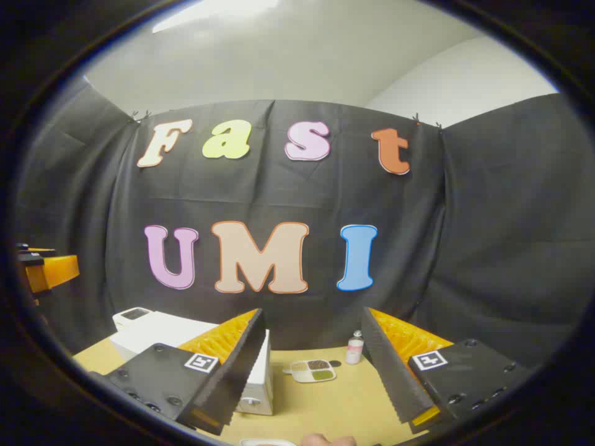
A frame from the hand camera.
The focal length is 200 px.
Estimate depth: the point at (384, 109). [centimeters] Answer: Around 186.7 cm.
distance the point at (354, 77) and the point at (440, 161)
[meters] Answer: Roughly 1.854 m.
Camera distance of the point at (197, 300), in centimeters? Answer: Maybe 71.4 cm.
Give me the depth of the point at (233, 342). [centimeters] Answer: That's 9.9 cm.
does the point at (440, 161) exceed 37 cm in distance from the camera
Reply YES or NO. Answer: YES.
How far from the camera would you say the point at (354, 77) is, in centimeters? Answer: Depth: 174.2 cm.
